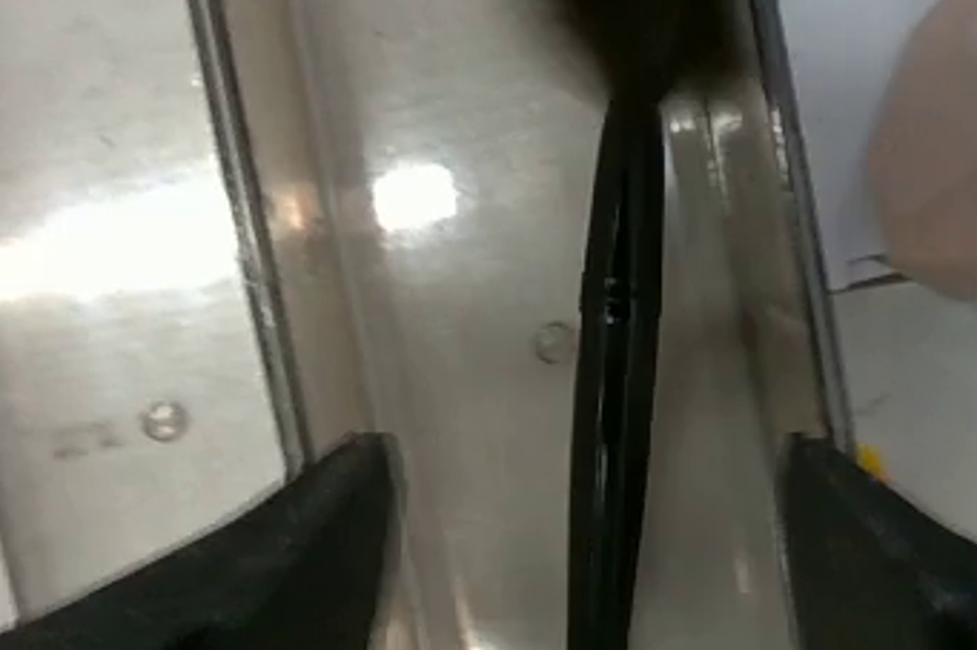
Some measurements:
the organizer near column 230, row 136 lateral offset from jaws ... 2 inches to the left.
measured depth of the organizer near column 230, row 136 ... 6 inches.
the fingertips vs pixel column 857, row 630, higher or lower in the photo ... Higher.
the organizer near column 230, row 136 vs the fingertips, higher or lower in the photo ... Higher.
